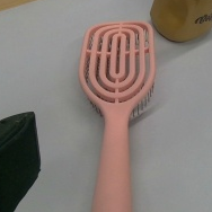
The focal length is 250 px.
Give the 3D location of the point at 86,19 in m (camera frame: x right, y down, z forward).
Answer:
(-0.025, -0.113, 0.324)

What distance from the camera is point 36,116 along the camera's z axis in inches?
9.59

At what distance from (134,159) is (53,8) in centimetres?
23.8

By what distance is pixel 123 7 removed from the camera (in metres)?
0.339

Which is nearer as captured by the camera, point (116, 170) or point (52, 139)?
point (116, 170)

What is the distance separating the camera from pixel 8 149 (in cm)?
7.4

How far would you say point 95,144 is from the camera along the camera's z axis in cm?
22.4

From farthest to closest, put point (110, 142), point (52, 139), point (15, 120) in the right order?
1. point (52, 139)
2. point (110, 142)
3. point (15, 120)

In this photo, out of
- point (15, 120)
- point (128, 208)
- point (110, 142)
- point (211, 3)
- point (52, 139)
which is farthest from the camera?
point (211, 3)

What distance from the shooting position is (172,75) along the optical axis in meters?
0.269

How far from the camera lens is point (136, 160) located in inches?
8.45

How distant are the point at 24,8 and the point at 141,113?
222 mm

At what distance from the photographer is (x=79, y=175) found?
20.9 centimetres

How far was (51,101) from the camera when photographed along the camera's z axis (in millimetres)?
253

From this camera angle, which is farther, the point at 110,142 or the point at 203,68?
the point at 203,68

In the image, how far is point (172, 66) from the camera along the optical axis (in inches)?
10.85

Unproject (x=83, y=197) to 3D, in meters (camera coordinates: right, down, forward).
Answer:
(-0.017, 0.074, 0.199)

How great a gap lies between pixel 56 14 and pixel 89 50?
0.393ft

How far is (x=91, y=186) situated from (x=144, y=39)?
5.93 inches

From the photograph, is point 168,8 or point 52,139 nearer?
point 52,139

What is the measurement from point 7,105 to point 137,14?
20.3cm

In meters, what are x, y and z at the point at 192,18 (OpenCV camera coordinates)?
(0.097, -0.098, 0.264)

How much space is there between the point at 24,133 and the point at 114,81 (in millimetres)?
156
